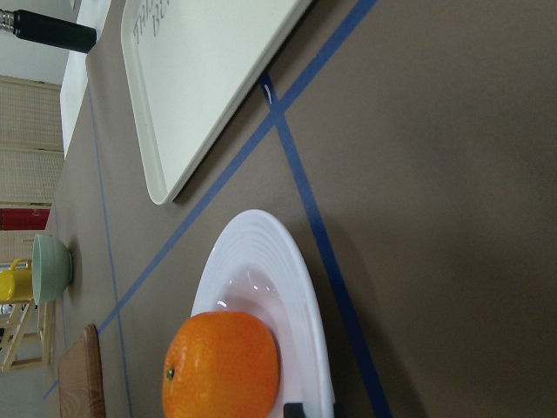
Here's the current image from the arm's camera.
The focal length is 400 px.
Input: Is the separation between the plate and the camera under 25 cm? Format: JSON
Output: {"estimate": true}
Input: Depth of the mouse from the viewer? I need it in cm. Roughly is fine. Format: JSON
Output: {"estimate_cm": null}
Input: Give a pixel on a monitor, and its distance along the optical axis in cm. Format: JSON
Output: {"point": null, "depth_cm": null}
